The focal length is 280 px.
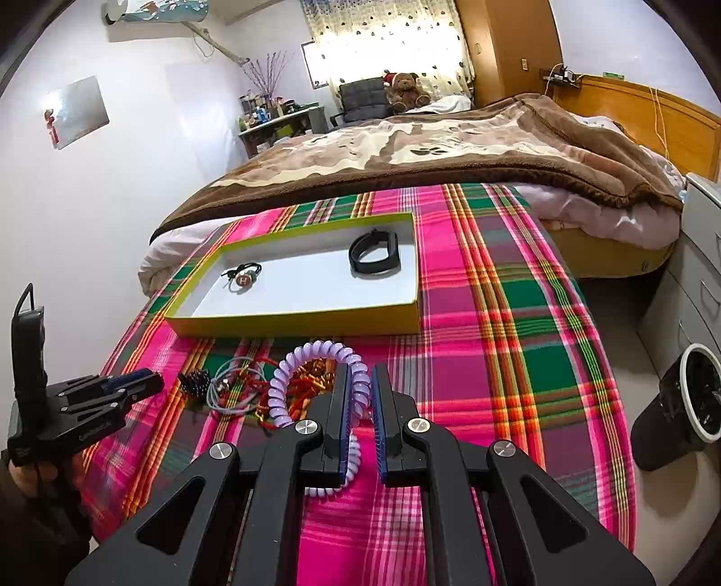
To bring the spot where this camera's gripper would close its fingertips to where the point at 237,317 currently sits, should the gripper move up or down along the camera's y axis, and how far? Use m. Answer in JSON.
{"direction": "up", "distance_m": 0.023}

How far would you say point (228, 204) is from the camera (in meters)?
0.672

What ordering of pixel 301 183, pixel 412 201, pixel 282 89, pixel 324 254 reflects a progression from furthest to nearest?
1. pixel 282 89
2. pixel 301 183
3. pixel 412 201
4. pixel 324 254

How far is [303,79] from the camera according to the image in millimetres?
2018

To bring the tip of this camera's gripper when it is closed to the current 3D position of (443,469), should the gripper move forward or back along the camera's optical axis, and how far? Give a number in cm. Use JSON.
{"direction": "back", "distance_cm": 7.0}

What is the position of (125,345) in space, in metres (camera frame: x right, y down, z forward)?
(-0.342, 0.063, 0.298)

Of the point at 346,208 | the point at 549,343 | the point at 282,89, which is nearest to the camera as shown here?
the point at 549,343

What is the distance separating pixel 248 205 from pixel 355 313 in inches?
23.18

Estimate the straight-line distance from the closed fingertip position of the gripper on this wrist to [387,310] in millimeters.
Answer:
79

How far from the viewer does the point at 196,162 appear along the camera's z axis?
1617mm

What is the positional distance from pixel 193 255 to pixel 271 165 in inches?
29.23

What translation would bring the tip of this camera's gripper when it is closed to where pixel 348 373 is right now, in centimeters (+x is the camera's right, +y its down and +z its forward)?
(-0.5, -0.7, -1.4)

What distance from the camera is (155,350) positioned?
277mm

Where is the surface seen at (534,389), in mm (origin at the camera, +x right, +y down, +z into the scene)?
(119, 59, 154)

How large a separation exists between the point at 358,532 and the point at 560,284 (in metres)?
0.256

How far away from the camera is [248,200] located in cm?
65.2

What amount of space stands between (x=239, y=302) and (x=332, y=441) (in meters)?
0.264

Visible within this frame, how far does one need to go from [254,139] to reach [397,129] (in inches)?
66.98

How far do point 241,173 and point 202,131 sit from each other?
128.8 centimetres

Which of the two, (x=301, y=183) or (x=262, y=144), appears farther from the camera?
(x=262, y=144)

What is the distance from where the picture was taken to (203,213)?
0.693 metres

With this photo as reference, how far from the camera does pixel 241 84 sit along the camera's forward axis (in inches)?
77.36

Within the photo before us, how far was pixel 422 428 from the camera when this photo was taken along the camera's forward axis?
0.077 meters

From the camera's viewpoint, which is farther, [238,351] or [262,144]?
[262,144]

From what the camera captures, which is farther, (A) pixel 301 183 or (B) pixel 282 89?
(B) pixel 282 89

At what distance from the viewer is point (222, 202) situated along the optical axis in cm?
68.9

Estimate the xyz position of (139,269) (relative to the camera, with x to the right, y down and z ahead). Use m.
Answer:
(-0.741, -0.112, 0.721)
